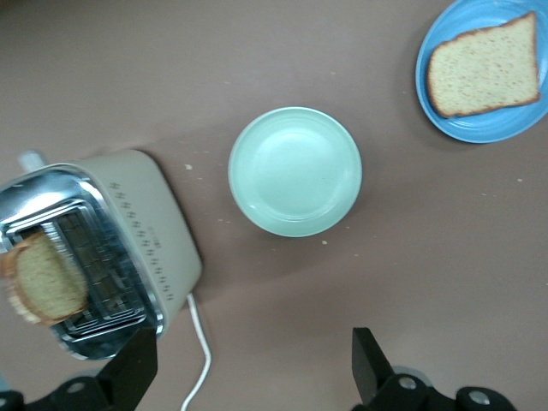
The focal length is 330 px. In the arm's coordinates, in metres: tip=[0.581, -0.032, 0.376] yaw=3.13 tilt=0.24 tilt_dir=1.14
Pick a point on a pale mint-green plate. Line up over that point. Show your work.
Pale mint-green plate: pixel (295, 163)
Spot straight below the gripper: (293, 177)
Error right in the picture ≈ 0.004 m
Error up in the picture ≈ 0.023 m
Picture right, in the arm's axes = (cos(yaw), sin(yaw)) = (cos(3.13), sin(3.13)) = (-1.000, 0.012)
Picture up, in the arm's axes = (-sin(yaw), cos(yaw)) = (-0.012, -1.000)
Move = error right * picture right + error up * picture up = 0.004 * (-1.000, 0.012) + 0.023 * (-0.012, -1.000) = (-0.004, -0.023) m
Target = tip + move = (0.581, -0.032) + (-0.004, -0.023) = (0.577, -0.055) m
Length of the move = sqrt((-0.004)^2 + (-0.023)^2) = 0.023 m
Lined up already (within 0.02 m)? 0.023 >= 0.02, so no
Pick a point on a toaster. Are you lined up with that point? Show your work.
Toaster: pixel (107, 210)
Spot straight below the gripper: (293, 177)
Error right in the picture ≈ -0.201 m
Error up in the picture ≈ 0.001 m
Picture right, in the arm's axes = (cos(yaw), sin(yaw)) = (cos(3.13), sin(3.13)) = (-1.000, 0.012)
Picture up, in the arm's axes = (-sin(yaw), cos(yaw)) = (-0.012, -1.000)
Move = error right * picture right + error up * picture up = -0.201 * (-1.000, 0.012) + 0.001 * (-0.012, -1.000) = (0.201, -0.003) m
Target = tip + move = (0.581, -0.032) + (0.201, -0.003) = (0.782, -0.035) m
Length of the move = sqrt(0.201^2 + (-0.003)^2) = 0.201 m
Lined up (within 0.02 m)? 0.201 >= 0.02, so no
